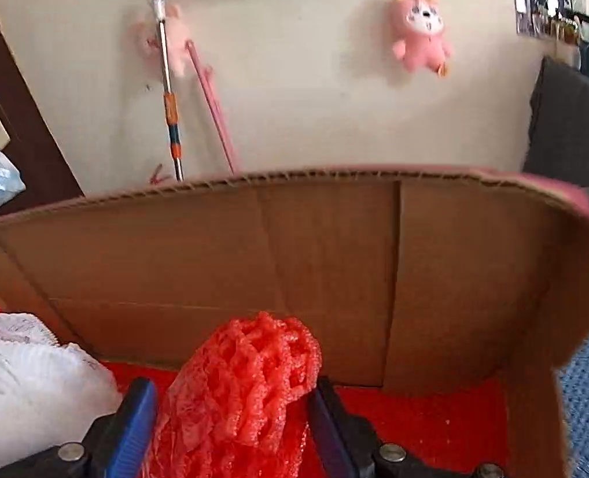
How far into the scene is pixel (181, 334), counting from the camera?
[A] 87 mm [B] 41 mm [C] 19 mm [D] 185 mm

[D]

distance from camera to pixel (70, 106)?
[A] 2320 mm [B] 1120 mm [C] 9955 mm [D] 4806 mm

[B]

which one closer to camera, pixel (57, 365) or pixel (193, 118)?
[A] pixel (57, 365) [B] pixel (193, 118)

[A]

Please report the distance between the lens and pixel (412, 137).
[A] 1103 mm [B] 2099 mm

[A]

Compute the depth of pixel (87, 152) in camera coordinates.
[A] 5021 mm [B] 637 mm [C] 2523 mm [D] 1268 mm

[D]

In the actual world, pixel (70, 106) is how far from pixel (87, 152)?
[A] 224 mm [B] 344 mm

[A]

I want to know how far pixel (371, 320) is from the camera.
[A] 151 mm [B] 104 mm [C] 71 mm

[A]

